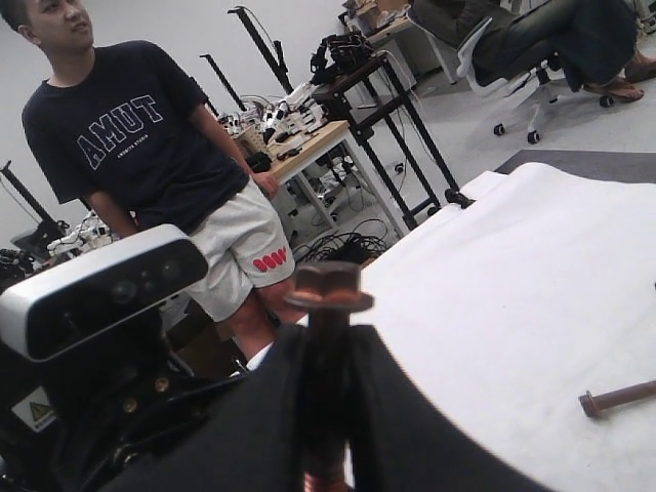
lens-to-pixel (377, 248) distance (centimetres) = 224.0
farther from lens, pixel (155, 23) or pixel (33, 333) = pixel (155, 23)
pixel (599, 285) distance from viewpoint (centimetres) = 47.8
viewer distance to pixel (513, 361) (centimetres) = 45.8
